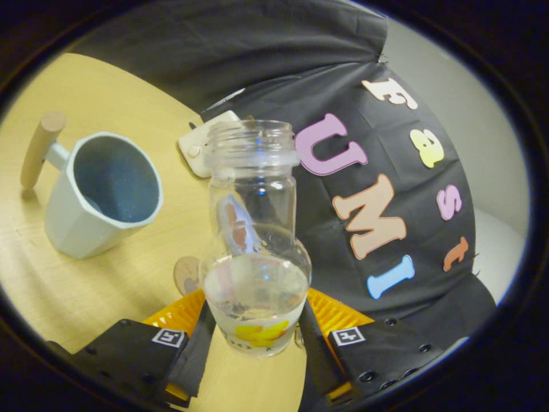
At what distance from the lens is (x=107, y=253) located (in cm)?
14.3

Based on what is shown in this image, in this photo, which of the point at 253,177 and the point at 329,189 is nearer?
the point at 253,177

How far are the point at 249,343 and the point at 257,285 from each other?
59 mm

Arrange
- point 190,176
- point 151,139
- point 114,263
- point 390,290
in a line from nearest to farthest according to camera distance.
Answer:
point 114,263 < point 151,139 < point 190,176 < point 390,290

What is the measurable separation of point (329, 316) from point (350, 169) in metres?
0.801

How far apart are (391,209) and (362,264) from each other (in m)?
0.317

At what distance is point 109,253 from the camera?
146 mm

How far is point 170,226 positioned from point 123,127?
10.20 inches

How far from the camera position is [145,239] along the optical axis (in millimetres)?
220

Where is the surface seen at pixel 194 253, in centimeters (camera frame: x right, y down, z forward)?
(-14.6, 10.0, 31.2)

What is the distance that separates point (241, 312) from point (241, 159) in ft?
0.271

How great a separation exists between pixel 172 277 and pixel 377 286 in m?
0.905

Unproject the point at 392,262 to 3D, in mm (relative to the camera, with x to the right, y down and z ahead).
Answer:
(584, 304, 745)

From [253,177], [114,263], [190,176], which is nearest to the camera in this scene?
[253,177]

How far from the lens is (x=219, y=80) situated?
64.6 cm

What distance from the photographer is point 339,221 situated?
781 millimetres

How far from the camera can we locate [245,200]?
7.7cm

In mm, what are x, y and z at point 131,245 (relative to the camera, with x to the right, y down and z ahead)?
(-187, 59, 189)

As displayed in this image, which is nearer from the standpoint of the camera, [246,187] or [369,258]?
[246,187]

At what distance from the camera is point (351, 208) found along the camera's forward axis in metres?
0.773

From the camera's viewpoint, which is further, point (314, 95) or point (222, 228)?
point (314, 95)

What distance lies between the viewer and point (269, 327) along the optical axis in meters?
0.081

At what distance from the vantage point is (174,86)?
546 mm
